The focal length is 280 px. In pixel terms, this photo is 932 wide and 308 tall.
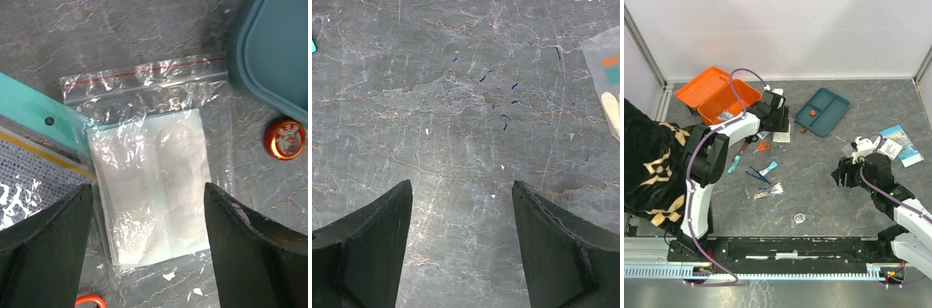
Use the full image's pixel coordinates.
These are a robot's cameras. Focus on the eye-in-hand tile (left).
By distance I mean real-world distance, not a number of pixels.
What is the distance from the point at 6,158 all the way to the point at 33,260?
0.299ft

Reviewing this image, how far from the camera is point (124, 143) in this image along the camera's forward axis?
15.8 cm

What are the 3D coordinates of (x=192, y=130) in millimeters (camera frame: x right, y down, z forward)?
(22, -14, 162)

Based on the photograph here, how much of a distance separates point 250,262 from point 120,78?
11.3 cm

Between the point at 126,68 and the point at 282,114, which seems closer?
the point at 126,68

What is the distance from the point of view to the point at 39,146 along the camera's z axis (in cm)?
14.9

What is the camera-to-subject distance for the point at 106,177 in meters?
0.160

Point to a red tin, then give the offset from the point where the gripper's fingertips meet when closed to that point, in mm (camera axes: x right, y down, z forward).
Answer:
[285,139], offset (85, -28, 22)

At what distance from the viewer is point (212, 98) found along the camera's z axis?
6.51 inches

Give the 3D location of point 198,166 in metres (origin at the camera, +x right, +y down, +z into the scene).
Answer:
(0.026, 0.008, 0.167)

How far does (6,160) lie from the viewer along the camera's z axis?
14.7 centimetres

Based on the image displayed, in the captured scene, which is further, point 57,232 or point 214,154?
point 214,154

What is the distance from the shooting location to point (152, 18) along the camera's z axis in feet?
0.494

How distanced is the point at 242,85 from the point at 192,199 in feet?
0.240

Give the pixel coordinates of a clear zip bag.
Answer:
(147,154)

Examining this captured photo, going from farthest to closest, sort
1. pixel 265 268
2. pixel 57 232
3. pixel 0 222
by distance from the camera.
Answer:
1. pixel 0 222
2. pixel 57 232
3. pixel 265 268

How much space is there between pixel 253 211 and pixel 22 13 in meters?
0.143

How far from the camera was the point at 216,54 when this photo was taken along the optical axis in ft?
0.527

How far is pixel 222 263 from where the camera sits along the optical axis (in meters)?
0.109
